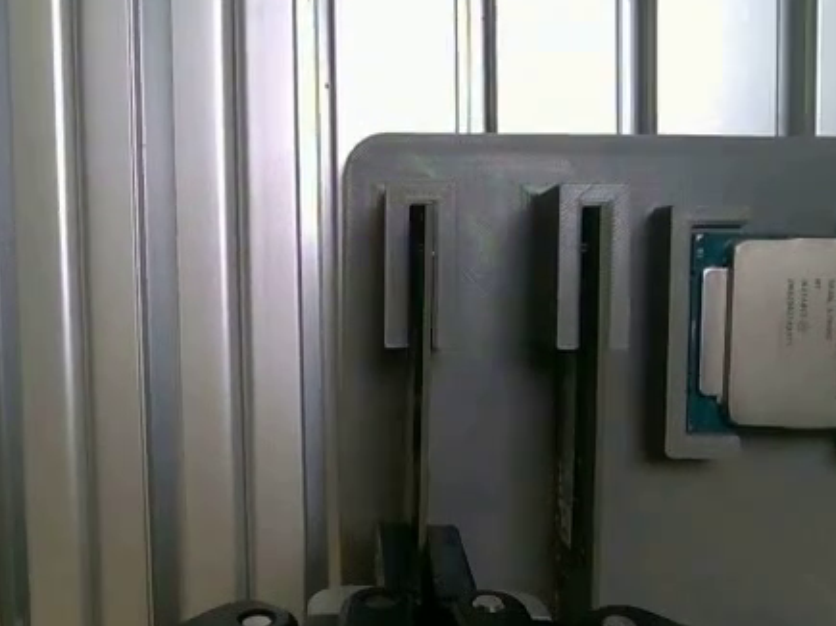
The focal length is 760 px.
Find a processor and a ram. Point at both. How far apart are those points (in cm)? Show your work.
Processor: at (806, 331), depth ≈ 16.7 cm
Ram: at (416, 367), depth ≈ 16.6 cm
Gap in the image plane ≈ 8.7 cm
Depth gap = 16.7 - 16.6 = 0.1 cm
Distance = √(gap in the image plane² + depth gap²) = √(8.7² + 0.1²) = 8.7 cm
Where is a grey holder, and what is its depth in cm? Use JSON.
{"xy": [489, 461], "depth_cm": 18.3}
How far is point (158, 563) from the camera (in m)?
0.192
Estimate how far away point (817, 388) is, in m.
0.168
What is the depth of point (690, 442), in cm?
17.1
